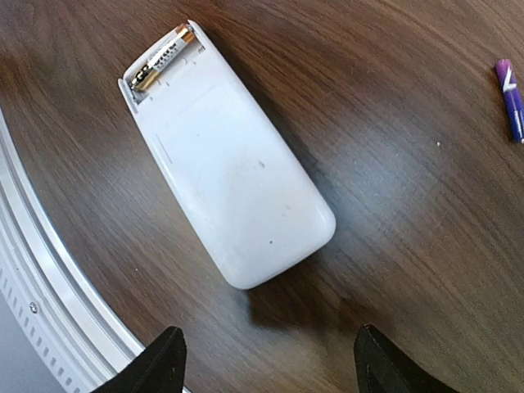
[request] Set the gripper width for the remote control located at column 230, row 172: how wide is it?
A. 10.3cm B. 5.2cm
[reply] B. 5.2cm
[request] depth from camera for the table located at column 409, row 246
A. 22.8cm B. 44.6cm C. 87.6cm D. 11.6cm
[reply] D. 11.6cm
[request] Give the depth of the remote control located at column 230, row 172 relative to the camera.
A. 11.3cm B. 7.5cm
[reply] A. 11.3cm
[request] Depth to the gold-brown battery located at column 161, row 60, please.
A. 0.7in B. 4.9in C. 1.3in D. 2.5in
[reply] B. 4.9in
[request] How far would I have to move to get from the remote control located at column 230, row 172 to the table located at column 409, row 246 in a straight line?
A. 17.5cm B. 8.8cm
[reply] B. 8.8cm
